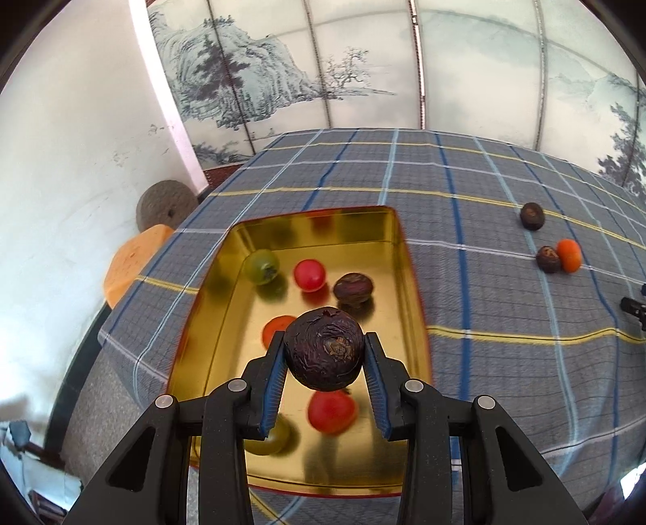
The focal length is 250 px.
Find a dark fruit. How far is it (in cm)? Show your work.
Position in the image: (324, 341)
Opposite edges: (285, 351), (363, 347)
Span in pixels = sqrt((363 - 285)^2 + (351 - 347)^2) = 78 px
Real span ≈ 3.3 cm
Distance = focal length * real span / span in pixels = 250 * 3.3 / 78 = 10.6 cm
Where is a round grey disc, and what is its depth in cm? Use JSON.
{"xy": [166, 203], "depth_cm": 128.1}
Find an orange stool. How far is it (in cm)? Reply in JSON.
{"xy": [133, 256], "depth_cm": 66.5}
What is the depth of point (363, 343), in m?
0.10
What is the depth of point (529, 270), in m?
0.20
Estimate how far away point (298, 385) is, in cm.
17.9
